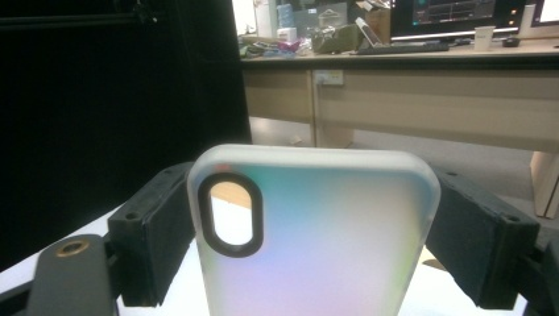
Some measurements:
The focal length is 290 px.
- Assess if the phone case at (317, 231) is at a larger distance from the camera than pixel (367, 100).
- no
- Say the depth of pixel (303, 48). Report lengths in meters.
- I'd estimate 1.797 meters.
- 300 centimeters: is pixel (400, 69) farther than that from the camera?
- no
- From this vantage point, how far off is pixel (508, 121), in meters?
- It's roughly 1.320 meters from the lens.
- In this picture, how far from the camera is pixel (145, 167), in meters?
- Maybe 1.389 meters.
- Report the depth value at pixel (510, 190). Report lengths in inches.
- 63.5 inches from the camera.
